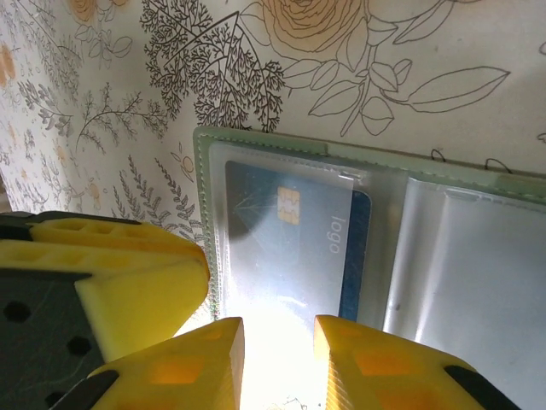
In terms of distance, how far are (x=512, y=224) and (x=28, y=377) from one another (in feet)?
0.41

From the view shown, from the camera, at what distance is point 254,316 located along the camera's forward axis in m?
0.15

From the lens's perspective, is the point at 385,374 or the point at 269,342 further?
the point at 269,342

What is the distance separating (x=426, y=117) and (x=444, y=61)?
1.3 cm

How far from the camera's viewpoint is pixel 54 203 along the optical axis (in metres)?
0.32

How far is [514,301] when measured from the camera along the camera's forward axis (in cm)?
7.6

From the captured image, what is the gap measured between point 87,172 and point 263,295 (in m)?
0.18

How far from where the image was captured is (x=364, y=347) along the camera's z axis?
7.1cm

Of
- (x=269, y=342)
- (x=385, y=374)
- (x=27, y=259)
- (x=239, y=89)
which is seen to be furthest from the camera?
(x=269, y=342)

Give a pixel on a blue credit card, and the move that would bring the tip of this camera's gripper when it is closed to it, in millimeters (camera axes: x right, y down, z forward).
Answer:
(286, 235), offset (3, -25, 22)

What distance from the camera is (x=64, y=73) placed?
0.21 metres

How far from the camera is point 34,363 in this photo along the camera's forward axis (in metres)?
0.09

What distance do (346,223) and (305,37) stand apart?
0.180ft

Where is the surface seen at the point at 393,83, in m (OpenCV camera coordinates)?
(0.030, -0.030, 0.083)

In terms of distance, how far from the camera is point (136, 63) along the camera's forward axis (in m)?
0.16

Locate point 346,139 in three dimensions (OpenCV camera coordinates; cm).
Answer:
(2.1, -1.9, 9.6)

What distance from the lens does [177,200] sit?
16.7 centimetres

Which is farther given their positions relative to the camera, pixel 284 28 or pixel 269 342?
pixel 269 342
